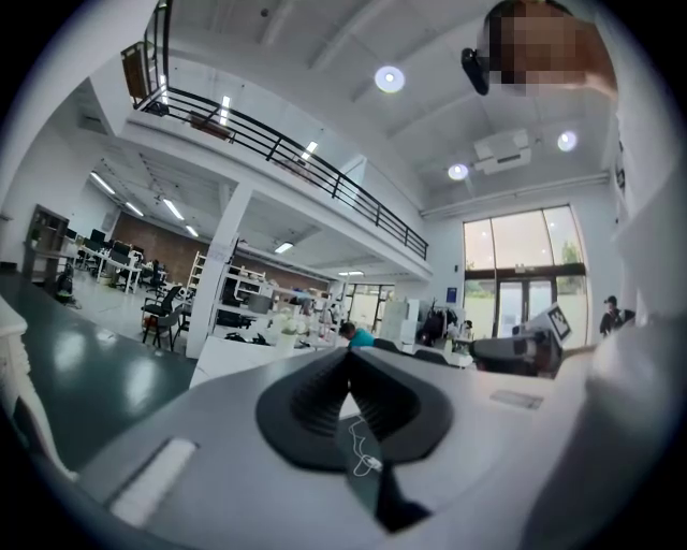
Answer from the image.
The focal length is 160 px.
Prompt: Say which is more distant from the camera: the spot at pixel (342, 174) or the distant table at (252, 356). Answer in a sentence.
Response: Of the spot at pixel (342, 174) and the distant table at (252, 356), the one with the larger depth is the spot at pixel (342, 174).

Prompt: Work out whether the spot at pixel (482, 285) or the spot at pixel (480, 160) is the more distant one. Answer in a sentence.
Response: When the spot at pixel (482, 285) and the spot at pixel (480, 160) are compared by camera distance, the farther is the spot at pixel (482, 285).

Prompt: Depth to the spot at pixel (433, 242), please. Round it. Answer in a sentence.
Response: In this image, the depth of the spot at pixel (433, 242) is roughly 5.3 meters.

